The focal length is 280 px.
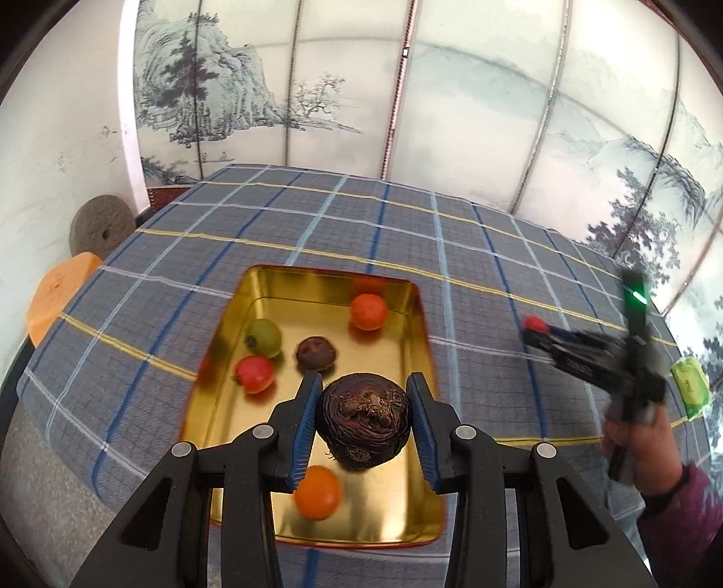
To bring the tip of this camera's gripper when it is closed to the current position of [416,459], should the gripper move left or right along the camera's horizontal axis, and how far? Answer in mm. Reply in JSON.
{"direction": "right", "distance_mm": 45}

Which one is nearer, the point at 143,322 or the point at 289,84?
the point at 143,322

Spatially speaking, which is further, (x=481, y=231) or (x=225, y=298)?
(x=481, y=231)

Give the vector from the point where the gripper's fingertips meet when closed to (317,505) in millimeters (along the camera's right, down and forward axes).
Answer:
(-29, 94, 14)

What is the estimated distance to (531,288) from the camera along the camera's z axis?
0.391 metres

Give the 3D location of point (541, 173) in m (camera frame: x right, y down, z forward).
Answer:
(0.631, -0.466, 0.752)

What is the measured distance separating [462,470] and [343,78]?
42.58 inches

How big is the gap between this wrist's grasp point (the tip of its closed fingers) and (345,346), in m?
0.143

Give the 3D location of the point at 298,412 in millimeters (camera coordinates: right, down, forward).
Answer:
(-21, 35, 85)

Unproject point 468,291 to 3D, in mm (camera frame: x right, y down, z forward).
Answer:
(144, -19, 360)

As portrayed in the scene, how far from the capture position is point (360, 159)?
91.4 cm

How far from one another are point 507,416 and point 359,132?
37.90 inches

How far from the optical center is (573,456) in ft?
0.654

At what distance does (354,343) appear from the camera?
0.910ft

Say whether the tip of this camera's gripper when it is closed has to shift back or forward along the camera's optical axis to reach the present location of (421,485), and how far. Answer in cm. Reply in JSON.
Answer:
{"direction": "forward", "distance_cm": 5.0}

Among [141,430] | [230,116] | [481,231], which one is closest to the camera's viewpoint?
[141,430]

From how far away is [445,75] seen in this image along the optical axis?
24.08 inches

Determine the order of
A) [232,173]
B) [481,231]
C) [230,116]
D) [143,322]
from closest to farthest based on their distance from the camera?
[143,322], [481,231], [232,173], [230,116]

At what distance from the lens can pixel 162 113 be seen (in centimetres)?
88.2

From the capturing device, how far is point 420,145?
804 mm

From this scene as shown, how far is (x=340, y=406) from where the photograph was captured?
9.5 centimetres

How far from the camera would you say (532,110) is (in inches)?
24.10

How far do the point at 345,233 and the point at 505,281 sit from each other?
0.865 feet

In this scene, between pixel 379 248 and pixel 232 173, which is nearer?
pixel 379 248

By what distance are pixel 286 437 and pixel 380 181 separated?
638 millimetres

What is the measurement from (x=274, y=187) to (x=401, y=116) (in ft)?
1.730

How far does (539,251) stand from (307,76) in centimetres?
101.0
